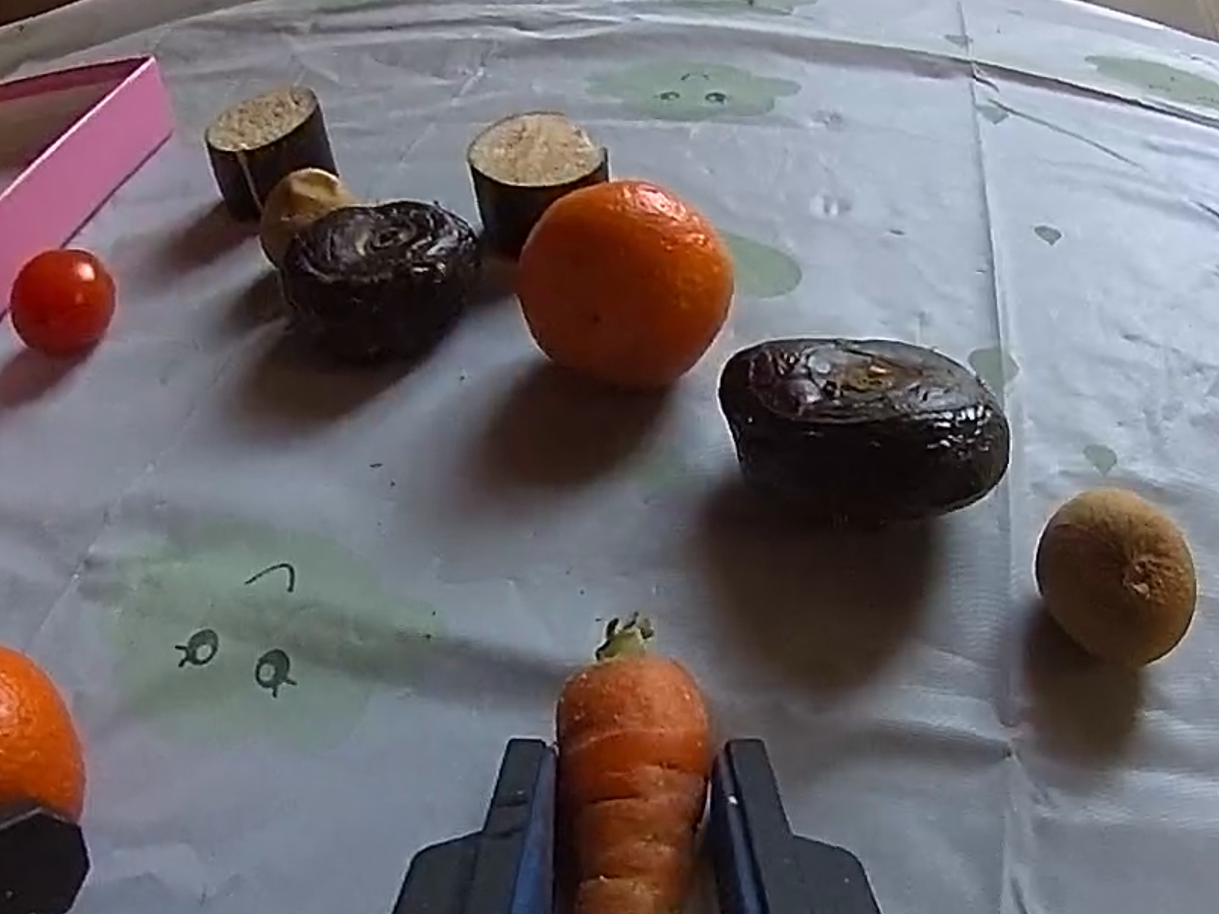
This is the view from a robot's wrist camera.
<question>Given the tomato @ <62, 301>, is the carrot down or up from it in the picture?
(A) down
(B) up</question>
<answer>(A)</answer>
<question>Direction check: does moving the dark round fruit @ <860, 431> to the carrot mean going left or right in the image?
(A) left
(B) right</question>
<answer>(A)</answer>
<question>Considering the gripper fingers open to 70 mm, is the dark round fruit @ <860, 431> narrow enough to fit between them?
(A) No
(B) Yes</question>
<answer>(B)</answer>
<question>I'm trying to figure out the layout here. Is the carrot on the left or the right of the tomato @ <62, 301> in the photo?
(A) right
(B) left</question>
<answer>(A)</answer>
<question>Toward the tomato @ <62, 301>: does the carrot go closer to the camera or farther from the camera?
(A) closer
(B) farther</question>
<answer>(B)</answer>
